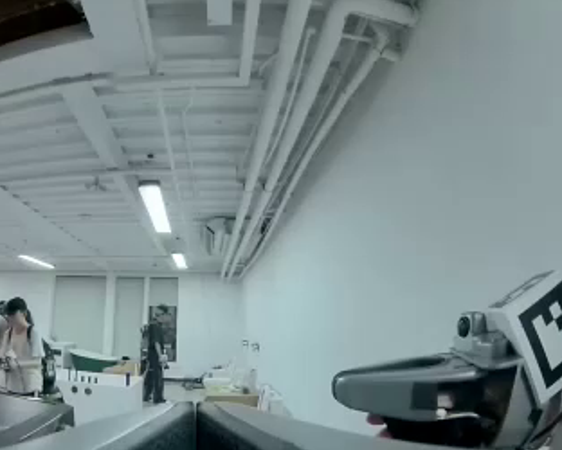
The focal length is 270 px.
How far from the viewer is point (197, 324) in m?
4.13

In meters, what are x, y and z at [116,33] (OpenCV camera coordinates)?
(-0.675, -0.924, 0.993)

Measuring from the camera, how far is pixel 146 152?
220.5 centimetres

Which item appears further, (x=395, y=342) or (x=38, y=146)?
(x=38, y=146)

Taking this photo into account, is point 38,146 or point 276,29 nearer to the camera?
point 276,29

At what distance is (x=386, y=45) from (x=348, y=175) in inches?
32.38

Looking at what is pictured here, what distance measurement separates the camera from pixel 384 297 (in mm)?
1375

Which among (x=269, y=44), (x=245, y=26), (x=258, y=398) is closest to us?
(x=245, y=26)

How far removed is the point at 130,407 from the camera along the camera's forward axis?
8.510 ft

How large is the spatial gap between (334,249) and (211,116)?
1.31 metres

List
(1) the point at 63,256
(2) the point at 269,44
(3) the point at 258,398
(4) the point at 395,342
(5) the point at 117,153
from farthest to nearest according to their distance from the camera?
(1) the point at 63,256, (3) the point at 258,398, (5) the point at 117,153, (2) the point at 269,44, (4) the point at 395,342

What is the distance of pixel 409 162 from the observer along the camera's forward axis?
4.239 ft

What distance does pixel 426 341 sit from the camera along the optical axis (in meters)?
1.06

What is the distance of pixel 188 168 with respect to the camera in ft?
8.30

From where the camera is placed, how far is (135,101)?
1.68 metres

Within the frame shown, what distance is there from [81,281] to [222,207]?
294.5 cm

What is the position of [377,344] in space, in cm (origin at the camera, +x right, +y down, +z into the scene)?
(52.3, 59.5, 135.6)

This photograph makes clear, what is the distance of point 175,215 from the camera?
344.3cm

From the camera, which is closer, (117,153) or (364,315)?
(364,315)

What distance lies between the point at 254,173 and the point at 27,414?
197.3 cm

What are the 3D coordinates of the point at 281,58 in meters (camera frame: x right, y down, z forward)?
(0.038, -0.789, 1.253)

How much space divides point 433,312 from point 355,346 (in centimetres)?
61.7

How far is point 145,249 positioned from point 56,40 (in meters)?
3.98
